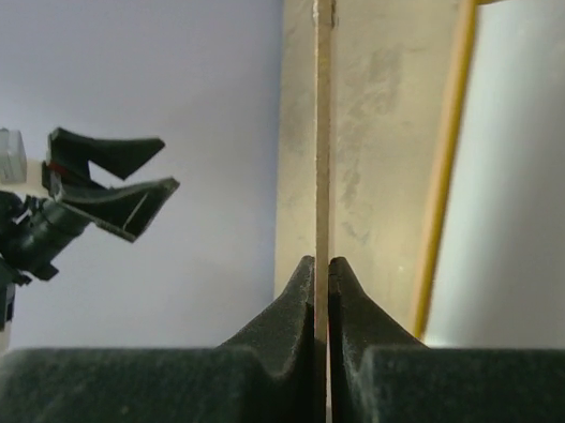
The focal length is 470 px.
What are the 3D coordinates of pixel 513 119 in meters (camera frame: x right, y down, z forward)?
(0.190, -0.076, 0.367)

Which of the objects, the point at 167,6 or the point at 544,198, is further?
the point at 167,6

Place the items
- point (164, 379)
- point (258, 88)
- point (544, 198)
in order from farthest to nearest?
point (258, 88), point (544, 198), point (164, 379)

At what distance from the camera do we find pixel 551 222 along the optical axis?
0.332 meters

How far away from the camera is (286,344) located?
78 millimetres

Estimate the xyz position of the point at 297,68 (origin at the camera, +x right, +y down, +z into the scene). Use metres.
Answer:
(0.028, -0.248, 0.809)

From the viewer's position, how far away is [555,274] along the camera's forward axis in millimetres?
327

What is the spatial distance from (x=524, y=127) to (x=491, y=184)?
5.6 centimetres

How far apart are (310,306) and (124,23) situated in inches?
33.03

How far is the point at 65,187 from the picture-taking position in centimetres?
50.7

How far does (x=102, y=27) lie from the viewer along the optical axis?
0.806 m

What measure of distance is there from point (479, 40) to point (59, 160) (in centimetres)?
46.4

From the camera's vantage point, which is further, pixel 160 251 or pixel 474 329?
pixel 160 251

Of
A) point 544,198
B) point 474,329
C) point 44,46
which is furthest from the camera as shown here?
point 44,46

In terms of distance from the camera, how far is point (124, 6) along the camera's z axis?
2.674 feet

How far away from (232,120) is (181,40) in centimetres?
16.4

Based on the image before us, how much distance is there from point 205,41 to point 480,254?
0.662 m

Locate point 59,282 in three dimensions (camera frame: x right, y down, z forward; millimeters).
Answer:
(-368, 118, 810)

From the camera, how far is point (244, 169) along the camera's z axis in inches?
35.81

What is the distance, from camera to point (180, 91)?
2.810ft

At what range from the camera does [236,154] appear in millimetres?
901

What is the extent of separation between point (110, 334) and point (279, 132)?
47.1cm

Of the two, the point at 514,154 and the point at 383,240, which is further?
the point at 383,240
